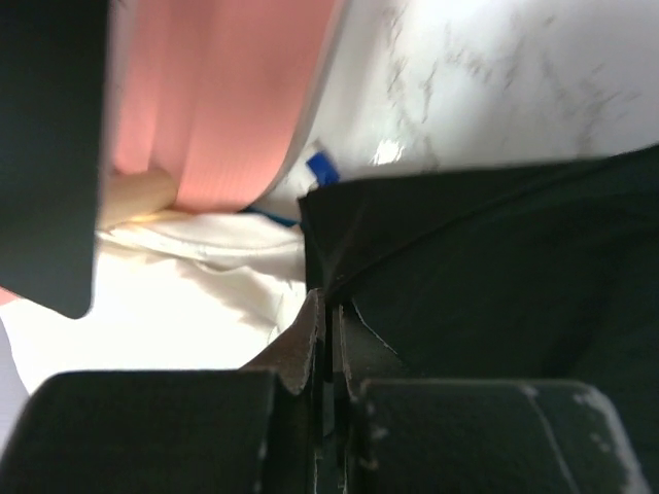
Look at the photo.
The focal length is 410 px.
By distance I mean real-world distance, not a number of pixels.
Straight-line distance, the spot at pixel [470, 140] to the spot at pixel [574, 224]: 88 mm.
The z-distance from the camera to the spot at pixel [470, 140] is 264 mm.
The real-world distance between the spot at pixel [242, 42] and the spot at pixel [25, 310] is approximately 251 mm.
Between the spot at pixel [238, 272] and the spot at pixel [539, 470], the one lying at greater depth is the spot at pixel [238, 272].
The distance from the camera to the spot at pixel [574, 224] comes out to 263 mm.
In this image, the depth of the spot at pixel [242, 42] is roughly 259 mm.
